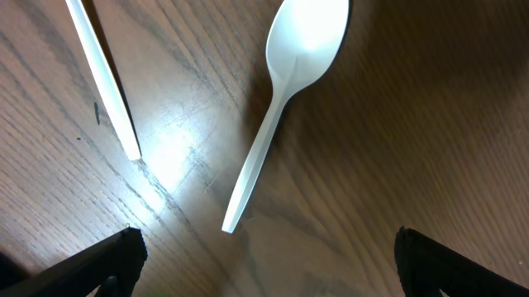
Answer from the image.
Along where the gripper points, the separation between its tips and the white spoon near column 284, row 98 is 0.086 metres.
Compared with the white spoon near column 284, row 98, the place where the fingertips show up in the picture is lower.
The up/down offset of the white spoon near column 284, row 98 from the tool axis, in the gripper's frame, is 0.029 metres up.
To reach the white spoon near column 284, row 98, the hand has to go right.
